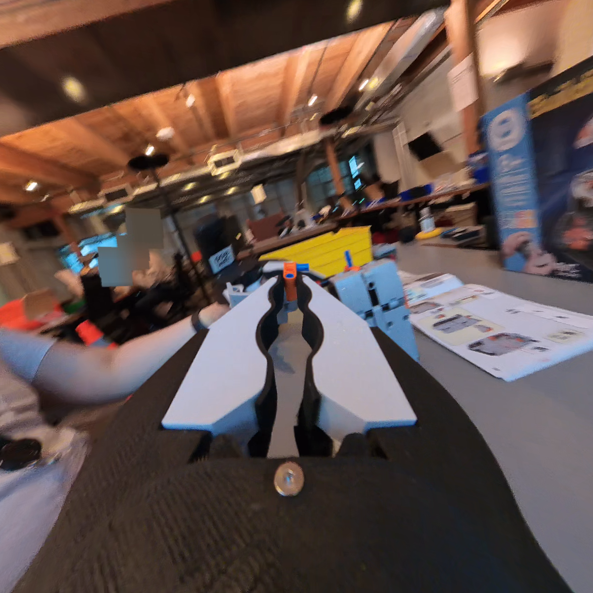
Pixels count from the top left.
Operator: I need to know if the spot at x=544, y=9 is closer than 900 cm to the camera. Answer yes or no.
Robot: Yes.
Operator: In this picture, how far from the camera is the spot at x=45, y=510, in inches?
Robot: Approximately 8 in.
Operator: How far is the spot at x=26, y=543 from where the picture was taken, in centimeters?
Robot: Close to 20 cm.
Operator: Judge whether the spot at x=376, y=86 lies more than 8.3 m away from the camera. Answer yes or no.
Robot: No.
